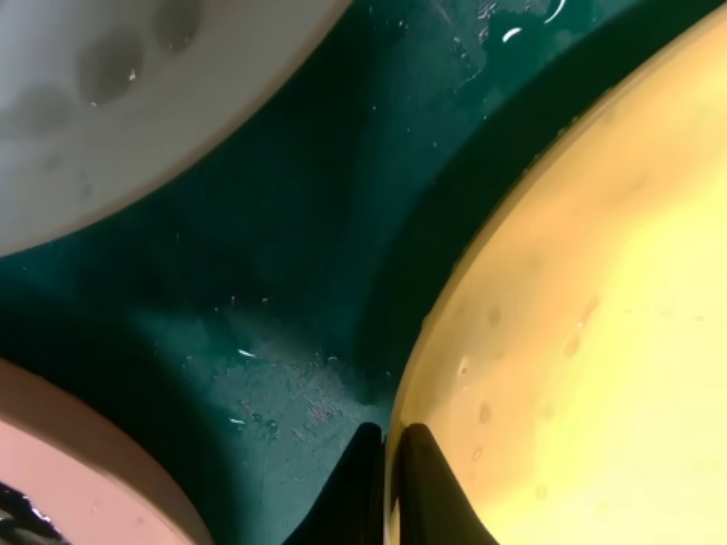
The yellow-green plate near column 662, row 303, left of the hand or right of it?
right
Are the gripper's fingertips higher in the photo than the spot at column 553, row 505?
yes
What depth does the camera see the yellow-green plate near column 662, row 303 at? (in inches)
4.0
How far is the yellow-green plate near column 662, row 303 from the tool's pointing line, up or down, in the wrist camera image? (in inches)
0.9 up
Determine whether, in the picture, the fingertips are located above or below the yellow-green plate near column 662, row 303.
below
